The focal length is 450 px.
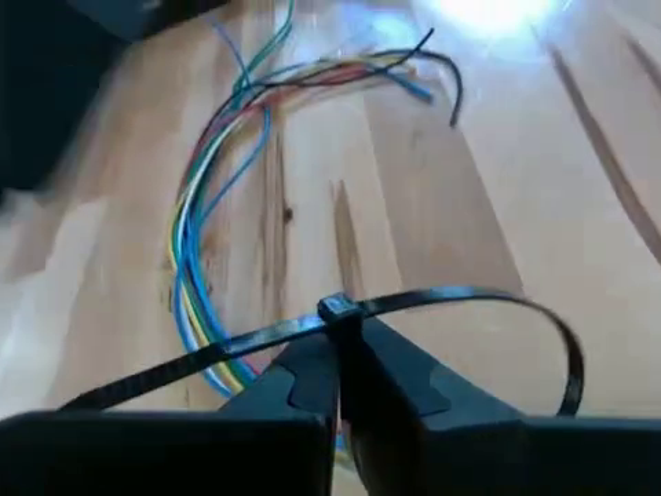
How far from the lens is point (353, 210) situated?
221 mm

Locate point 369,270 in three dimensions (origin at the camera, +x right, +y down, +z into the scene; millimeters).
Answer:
(17, 10, 197)

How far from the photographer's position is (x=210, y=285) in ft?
0.732

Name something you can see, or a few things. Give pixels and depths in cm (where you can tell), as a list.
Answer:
- cables (194, 210)
- black ziptie (462, 298): 16.9 cm

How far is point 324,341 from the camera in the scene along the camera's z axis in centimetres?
8.4

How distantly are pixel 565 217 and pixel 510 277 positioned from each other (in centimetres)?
3.3

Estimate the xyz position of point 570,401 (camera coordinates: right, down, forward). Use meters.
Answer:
(0.075, 0.048, 0.143)

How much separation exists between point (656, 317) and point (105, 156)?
351mm

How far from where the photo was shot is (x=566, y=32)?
0.239 m

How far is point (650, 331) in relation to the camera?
0.147 meters

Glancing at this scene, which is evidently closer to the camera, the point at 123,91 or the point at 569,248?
the point at 569,248

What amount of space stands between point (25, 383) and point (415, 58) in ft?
0.957

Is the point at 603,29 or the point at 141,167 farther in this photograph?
the point at 141,167

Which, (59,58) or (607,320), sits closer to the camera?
(59,58)

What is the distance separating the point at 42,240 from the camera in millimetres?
299

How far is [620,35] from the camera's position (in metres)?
0.223

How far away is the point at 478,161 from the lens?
21.1 cm

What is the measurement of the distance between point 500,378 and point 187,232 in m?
0.179
